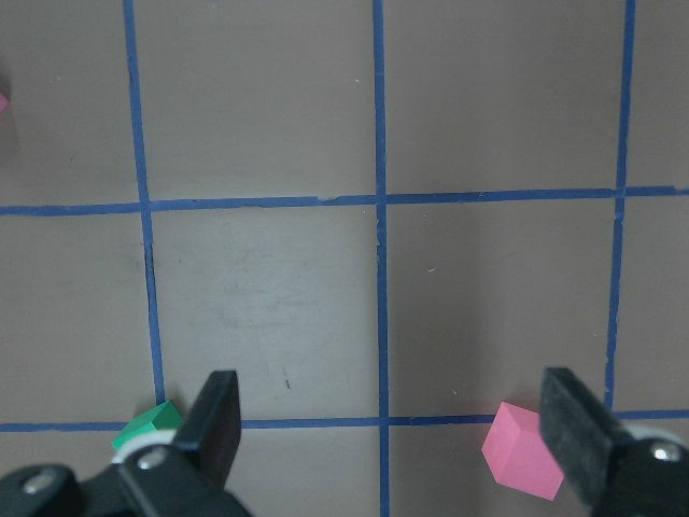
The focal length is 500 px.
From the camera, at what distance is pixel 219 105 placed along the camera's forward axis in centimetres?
49.0

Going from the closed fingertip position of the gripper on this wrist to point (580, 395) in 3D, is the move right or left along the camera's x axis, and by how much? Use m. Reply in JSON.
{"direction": "right", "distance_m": 0.045}

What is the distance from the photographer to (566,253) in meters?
0.51

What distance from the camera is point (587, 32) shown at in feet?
1.57

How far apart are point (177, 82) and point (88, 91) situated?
0.09 metres

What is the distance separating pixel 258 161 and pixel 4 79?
0.26m

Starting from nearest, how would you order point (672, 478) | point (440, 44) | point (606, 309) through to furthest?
point (672, 478)
point (440, 44)
point (606, 309)

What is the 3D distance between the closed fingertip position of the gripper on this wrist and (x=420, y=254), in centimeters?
35.9

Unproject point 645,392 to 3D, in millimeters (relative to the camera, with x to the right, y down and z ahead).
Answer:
(310, 144, 532)

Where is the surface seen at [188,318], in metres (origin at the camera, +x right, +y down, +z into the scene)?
(-0.170, 0.064, 0.523)

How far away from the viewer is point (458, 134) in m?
0.49

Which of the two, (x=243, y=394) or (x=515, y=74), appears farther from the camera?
(x=243, y=394)

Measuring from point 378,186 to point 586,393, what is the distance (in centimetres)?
39.2

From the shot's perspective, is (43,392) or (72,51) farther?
(43,392)

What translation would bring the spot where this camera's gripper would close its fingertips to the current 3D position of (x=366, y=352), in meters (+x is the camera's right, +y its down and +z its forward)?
(0.002, 0.062, 0.368)

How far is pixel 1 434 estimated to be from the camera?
1.781ft

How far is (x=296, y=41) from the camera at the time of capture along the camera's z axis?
1.577 feet

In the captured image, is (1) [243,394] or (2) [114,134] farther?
(1) [243,394]

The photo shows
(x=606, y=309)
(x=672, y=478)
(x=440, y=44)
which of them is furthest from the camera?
(x=606, y=309)

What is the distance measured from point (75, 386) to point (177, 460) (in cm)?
51.6

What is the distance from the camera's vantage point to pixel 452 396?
53.4 cm

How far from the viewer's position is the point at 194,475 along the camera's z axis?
0.312 ft

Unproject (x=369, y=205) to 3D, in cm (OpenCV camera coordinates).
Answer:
(1.6, -5.2, 50.4)

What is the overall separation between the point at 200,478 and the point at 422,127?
443 millimetres

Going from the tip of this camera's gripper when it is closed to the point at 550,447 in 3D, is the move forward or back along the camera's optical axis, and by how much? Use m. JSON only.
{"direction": "back", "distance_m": 0.022}

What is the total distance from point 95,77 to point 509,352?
1.632ft

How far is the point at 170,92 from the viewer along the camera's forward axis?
0.49 m
